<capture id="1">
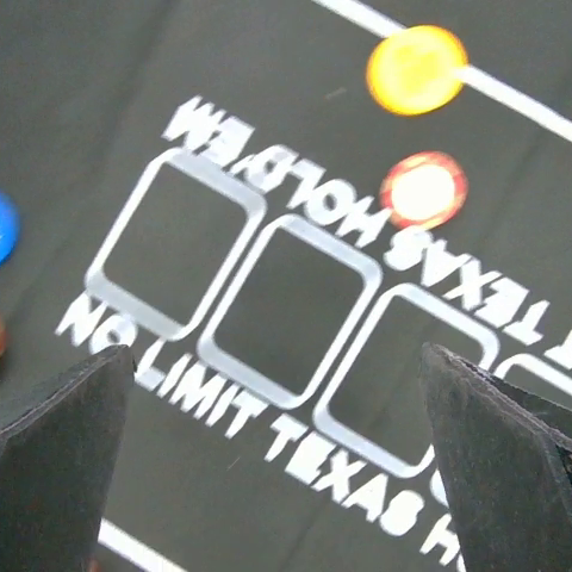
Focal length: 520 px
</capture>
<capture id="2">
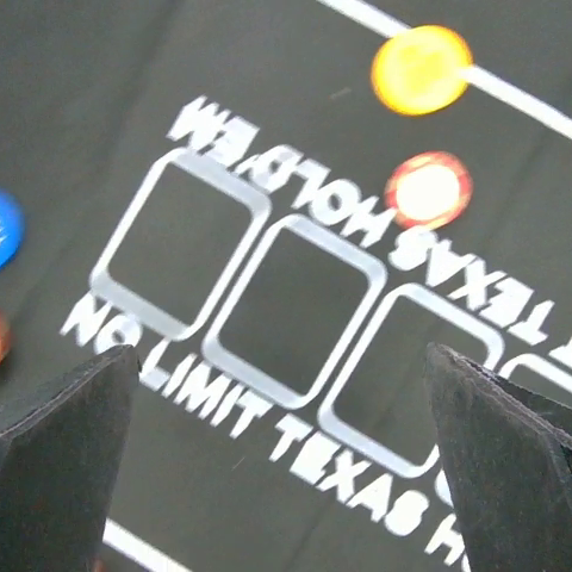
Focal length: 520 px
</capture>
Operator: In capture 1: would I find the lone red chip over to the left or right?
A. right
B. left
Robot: A
